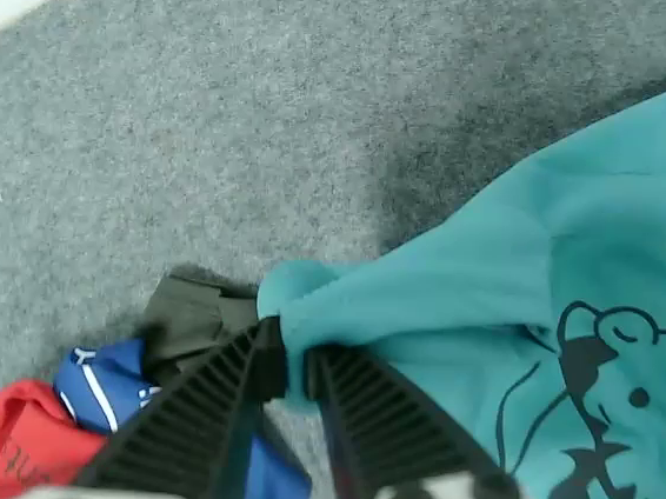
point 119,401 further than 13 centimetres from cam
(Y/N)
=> Y.
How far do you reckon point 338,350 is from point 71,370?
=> ~22.6 centimetres.
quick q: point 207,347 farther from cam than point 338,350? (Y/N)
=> Y.
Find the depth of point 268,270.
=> ~31.9 centimetres.
